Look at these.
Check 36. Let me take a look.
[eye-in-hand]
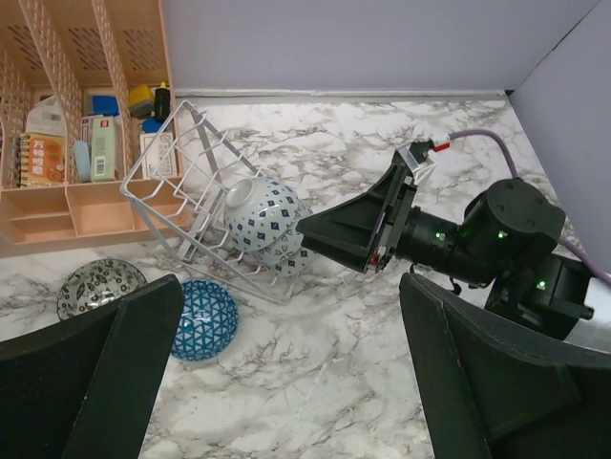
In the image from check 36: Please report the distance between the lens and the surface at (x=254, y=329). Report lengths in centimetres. Roughly 60.0cm
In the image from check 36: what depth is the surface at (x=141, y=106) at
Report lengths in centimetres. Roughly 67.6cm
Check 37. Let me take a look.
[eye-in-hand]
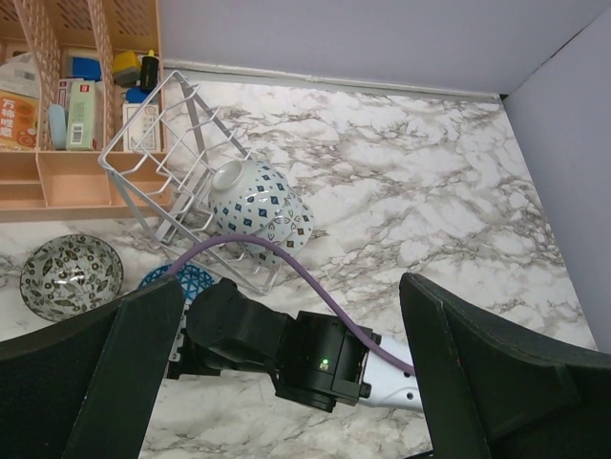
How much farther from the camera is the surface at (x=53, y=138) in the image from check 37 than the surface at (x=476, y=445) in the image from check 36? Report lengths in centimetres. 45.0cm
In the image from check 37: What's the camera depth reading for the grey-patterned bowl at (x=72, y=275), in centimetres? Roughly 52.2cm
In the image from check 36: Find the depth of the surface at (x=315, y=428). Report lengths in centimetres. Roughly 56.2cm
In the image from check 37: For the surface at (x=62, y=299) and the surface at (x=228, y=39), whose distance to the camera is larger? The surface at (x=228, y=39)
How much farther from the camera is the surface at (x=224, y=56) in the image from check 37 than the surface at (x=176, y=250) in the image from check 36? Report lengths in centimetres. 10.0cm
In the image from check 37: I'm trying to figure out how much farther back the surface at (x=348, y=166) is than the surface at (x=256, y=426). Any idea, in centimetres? Roughly 21.0cm
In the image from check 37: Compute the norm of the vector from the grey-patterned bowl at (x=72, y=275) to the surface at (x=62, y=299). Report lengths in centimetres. Roughly 3.5cm
